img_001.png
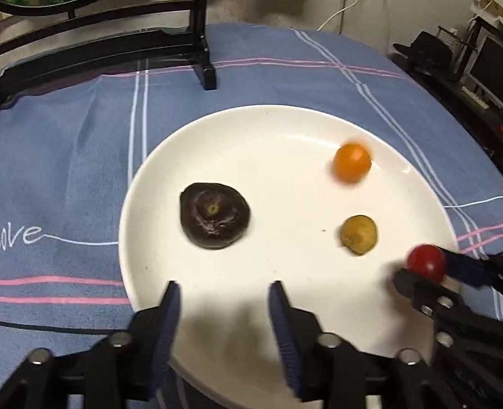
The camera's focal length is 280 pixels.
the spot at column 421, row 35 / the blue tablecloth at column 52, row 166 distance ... 52 inches
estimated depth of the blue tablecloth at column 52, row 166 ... 8 inches
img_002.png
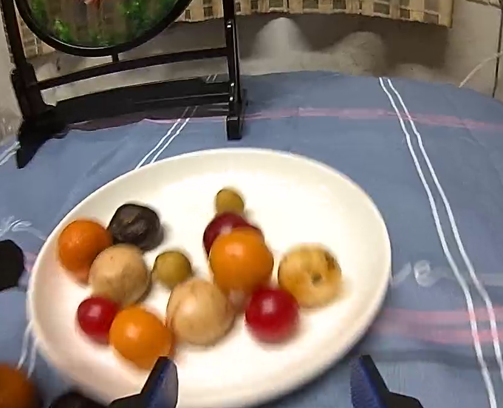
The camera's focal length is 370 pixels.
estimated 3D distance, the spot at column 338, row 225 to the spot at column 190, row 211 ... 5 inches
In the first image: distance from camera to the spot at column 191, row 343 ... 5 inches
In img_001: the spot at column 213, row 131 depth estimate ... 9 inches
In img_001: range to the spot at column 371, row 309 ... 7 inches
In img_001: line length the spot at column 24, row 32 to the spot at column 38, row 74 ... 29 inches
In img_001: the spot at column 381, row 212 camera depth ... 9 inches
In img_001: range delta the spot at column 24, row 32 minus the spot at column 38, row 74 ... 13 inches
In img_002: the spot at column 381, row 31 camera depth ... 38 inches
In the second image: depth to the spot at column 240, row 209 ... 12 inches
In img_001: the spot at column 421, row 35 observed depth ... 34 inches
